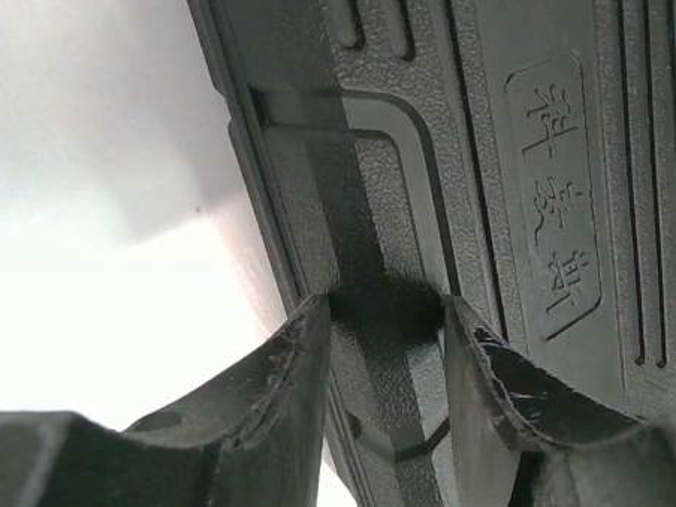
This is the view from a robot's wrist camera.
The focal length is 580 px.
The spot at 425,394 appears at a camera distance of 151 millimetres.
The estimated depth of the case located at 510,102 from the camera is 145 millimetres.
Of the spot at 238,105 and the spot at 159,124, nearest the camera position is the spot at 238,105.
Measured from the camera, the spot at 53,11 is 151 millimetres away.
